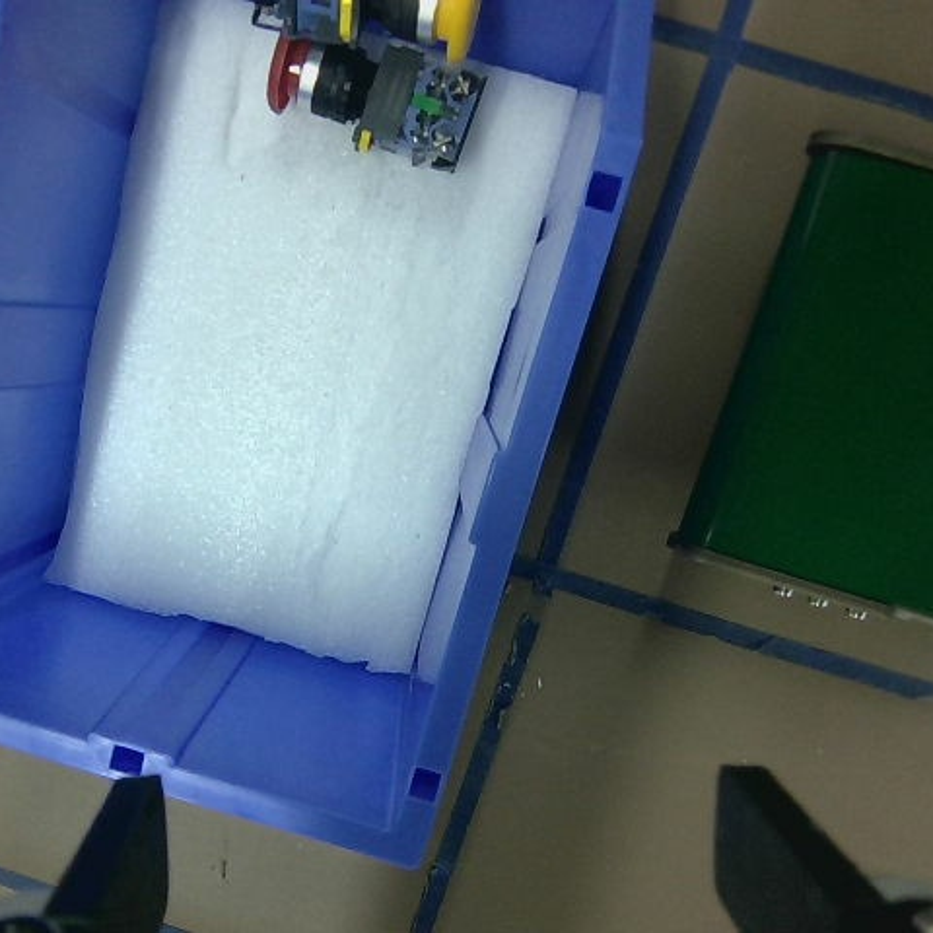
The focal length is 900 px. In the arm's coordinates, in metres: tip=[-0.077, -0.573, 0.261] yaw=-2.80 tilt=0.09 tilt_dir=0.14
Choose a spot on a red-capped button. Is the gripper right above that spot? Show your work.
Red-capped button: at (290, 74)
Where the gripper would land: (442, 578)
Gap right in the image: about -0.054 m
Gap up in the image: about 0.187 m
Image right, in the arm's axes = (cos(yaw), sin(yaw)) = (cos(-2.80), sin(-2.80)) = (-0.942, -0.335)
Image up, in the arm's axes = (-sin(yaw), cos(yaw)) = (0.335, -0.942)
Move = gap right * image right + gap up * image up = -0.054 * (-0.942, -0.335) + 0.187 * (0.335, -0.942) = (0.114, -0.158) m
Target = tip + move = (-0.077, -0.573) + (0.114, -0.158) = (0.037, -0.731) m
Distance to move = sqrt(0.114^2 + (-0.158)^2) = 0.195 m
Lined up (within 0.02 m)? 0.195 >= 0.02, so no
